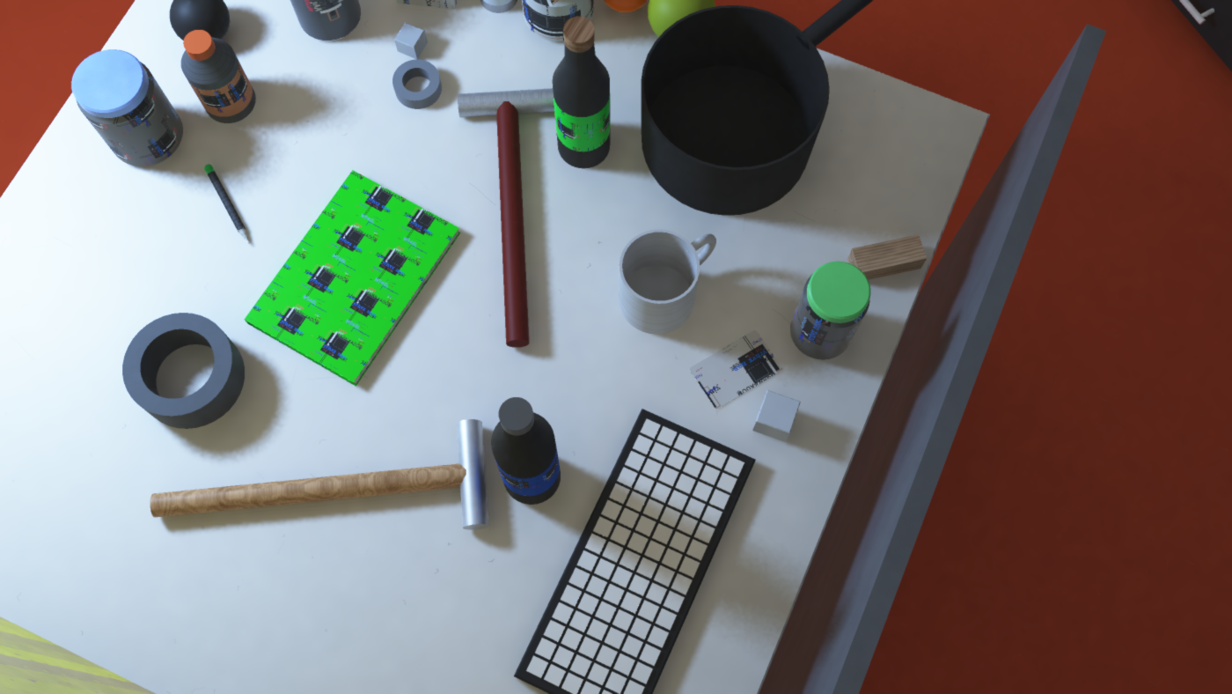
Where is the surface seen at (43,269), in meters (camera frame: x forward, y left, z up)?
(1.375, 0.631, 0.085)

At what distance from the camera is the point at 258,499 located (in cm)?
126.6

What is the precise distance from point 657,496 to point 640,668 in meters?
0.172

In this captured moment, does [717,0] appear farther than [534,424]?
Yes

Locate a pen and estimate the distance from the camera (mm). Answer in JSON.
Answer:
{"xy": [226, 201], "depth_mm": 1393}

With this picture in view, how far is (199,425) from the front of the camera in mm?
1312

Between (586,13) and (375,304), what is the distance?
1.373 ft

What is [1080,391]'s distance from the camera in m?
1.972

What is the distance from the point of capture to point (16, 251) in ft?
4.534

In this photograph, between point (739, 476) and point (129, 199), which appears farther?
point (129, 199)

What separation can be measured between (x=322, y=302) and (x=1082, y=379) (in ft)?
4.051

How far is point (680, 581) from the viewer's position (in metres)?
1.246

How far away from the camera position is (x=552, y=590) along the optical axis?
1.260 meters

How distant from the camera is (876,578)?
107.6 centimetres

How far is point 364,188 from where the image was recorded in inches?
54.88

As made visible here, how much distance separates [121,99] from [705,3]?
2.106ft

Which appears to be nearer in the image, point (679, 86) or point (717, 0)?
point (679, 86)

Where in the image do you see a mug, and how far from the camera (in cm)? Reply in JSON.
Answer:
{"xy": [660, 278], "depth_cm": 136.9}

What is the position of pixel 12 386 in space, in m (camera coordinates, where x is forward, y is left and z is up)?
(1.330, 0.643, -0.042)
